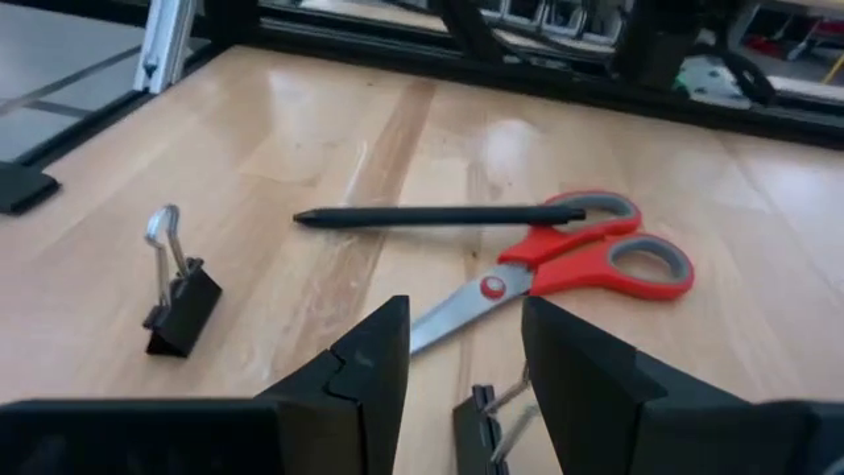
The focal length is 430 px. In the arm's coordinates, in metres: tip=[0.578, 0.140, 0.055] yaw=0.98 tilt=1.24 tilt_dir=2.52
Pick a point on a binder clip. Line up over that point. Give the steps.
Binder clip: at (189, 294)
Where the gripper would land: (438, 422)
Error right in the picture ≈ -0.094 m
Error up in the picture ≈ 0.034 m
Picture right, in the arm's axes = (cos(yaw), sin(yaw)) = (cos(0.98), sin(0.98)) = (0.557, 0.830)
Picture up, in the arm's axes = (-sin(yaw), cos(yaw)) = (-0.830, 0.557)
Move = error right × picture right + error up × picture up = -0.094 × (0.557, 0.830) + 0.034 × (-0.830, 0.557) = (-0.081, -0.059) m
Goal = tip + move = (0.578, 0.140) + (-0.081, -0.059) = (0.497, 0.081) m
Distance to move = √((-0.081)² + (-0.059)²) = 0.100 m
Already lined up (within 0.02 m)? 0.100 ≥ 0.02, so no
